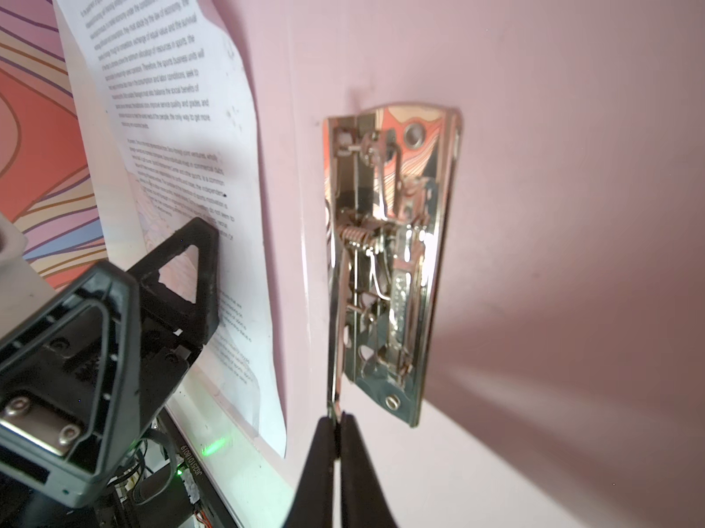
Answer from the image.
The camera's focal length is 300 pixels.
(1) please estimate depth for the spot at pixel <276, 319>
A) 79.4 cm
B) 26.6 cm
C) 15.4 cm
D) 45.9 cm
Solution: C)
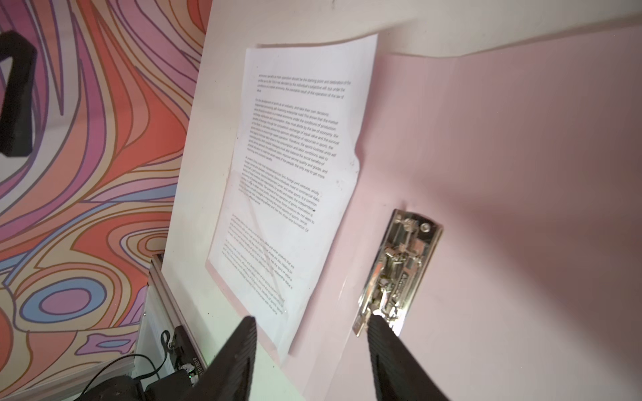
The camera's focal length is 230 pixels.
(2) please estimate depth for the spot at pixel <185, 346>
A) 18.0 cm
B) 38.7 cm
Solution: B)
